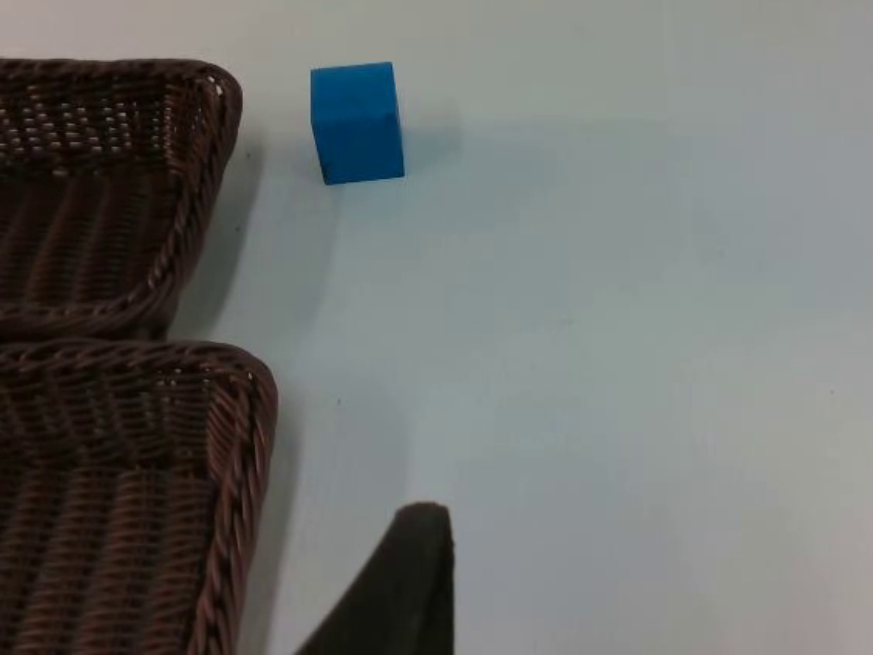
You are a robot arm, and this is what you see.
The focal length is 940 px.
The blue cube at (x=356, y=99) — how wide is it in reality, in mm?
About 49 mm.
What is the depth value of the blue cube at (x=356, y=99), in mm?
Roughly 544 mm.
